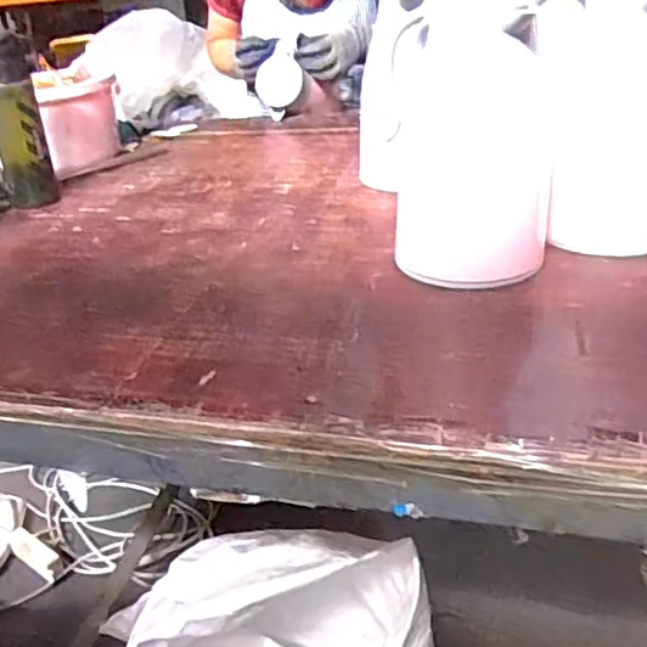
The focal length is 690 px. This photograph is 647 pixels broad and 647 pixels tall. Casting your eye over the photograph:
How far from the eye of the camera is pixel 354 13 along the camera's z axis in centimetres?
149.1

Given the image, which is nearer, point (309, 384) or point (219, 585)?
point (309, 384)

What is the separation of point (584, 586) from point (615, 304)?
2.210 ft

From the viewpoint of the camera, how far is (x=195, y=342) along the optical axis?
0.596 meters

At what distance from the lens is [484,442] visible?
0.459 m

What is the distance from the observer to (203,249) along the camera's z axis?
786mm

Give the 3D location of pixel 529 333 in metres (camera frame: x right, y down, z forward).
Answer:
(0.165, 0.009, 0.584)

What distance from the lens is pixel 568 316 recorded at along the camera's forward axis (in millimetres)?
605

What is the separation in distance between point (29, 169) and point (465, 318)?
0.697 metres

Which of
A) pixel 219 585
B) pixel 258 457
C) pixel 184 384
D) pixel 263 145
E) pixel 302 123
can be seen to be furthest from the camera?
pixel 302 123

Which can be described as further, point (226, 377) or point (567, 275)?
point (567, 275)

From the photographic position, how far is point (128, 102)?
6.727ft

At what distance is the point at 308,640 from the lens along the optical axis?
1128 millimetres

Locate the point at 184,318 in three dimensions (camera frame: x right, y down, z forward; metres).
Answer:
(-0.129, -0.005, 0.634)

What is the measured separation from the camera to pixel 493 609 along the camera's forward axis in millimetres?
1119

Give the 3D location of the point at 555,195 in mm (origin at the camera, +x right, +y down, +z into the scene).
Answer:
(225, -125, 715)

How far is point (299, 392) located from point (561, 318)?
23.9 cm

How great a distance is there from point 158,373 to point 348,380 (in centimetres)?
15.3

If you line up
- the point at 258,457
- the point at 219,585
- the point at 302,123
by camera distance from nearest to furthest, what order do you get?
the point at 258,457 → the point at 219,585 → the point at 302,123

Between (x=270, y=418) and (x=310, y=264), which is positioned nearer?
(x=270, y=418)

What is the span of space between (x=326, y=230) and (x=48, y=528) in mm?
971

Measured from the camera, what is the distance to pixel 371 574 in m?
0.942

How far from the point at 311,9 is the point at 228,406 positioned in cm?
122.1
